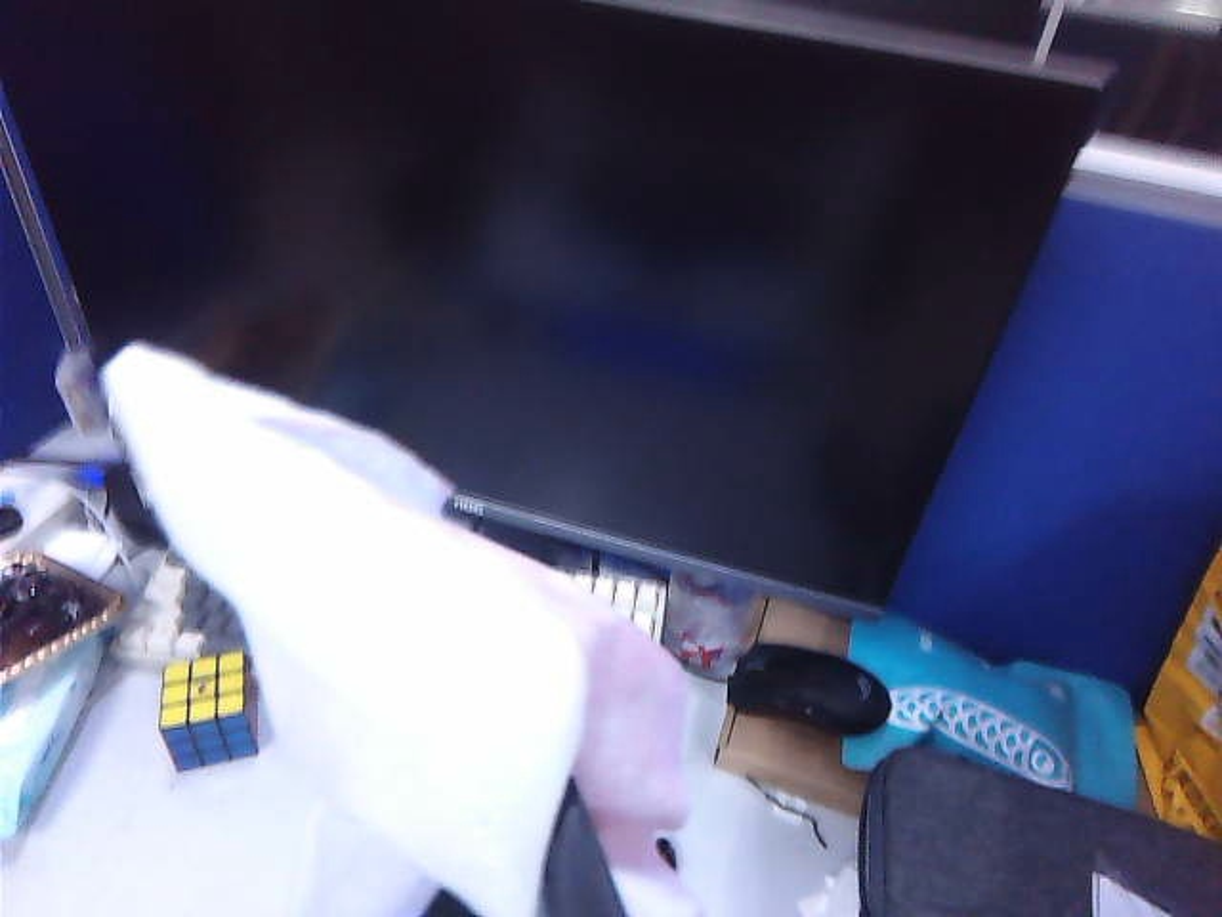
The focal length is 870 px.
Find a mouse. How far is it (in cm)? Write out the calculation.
Pixel: (787, 682)
Opposite edges: (735, 671), (891, 708)
Span in pixels = sqrt((891 - 735)^2 + (708 - 671)^2) = 160 px
Actual span ≈ 12.2 cm
Distance from the camera = focal length * actual span / span in pixels = 870 * 12.2 / 160 = 66.3 cm
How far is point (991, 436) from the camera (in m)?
0.637
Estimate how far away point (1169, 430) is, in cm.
59.1
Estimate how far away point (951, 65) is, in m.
0.390
